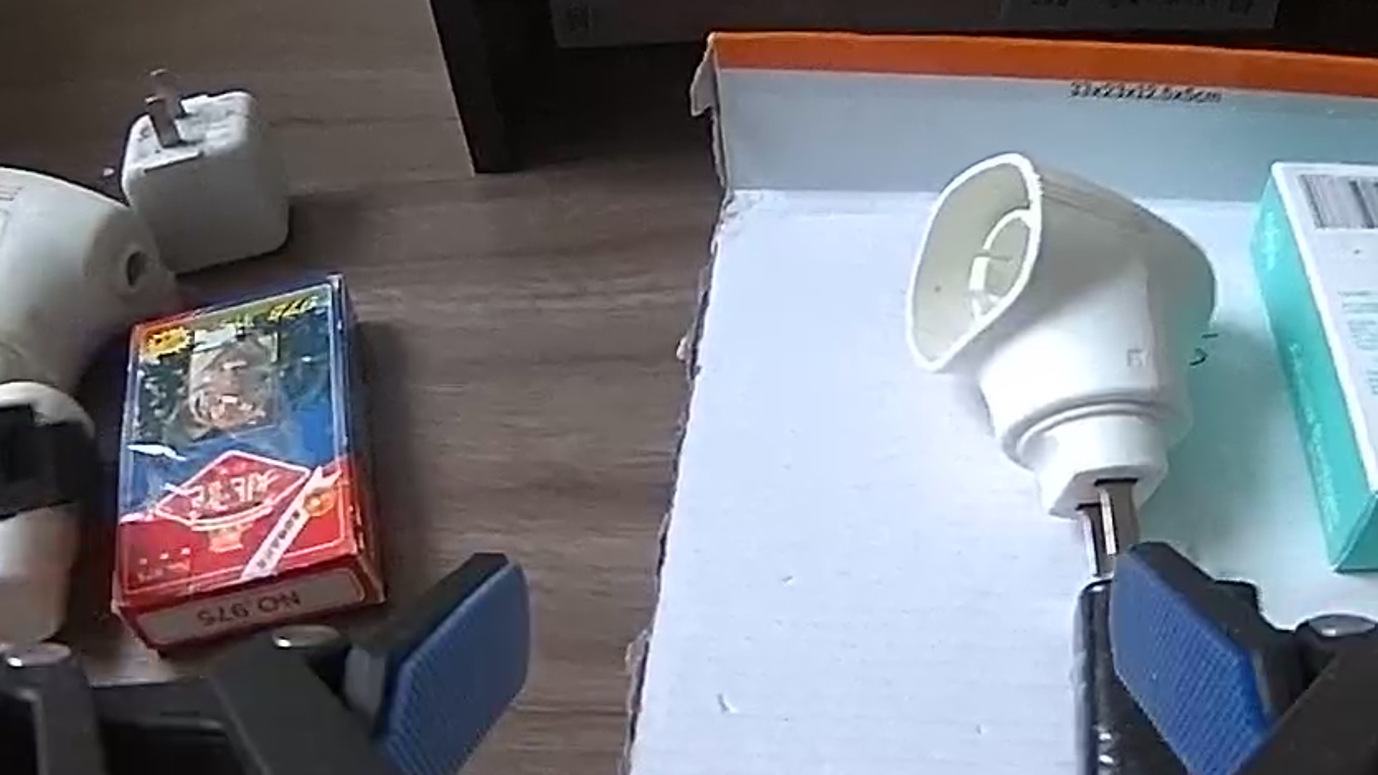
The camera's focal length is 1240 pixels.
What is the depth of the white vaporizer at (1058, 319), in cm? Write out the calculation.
True size ≈ 5.6 cm
Edges: (1006, 456), (1108, 189)
Apparent size = √((1108 - 1006)² + (456 - 189)²) = 286 px
Depth = focal length × true size / apparent size = 1240 × 5.6 / 286 = 24.3 cm
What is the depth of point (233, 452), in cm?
25.0
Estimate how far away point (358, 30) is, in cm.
40.4
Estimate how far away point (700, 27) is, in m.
0.38
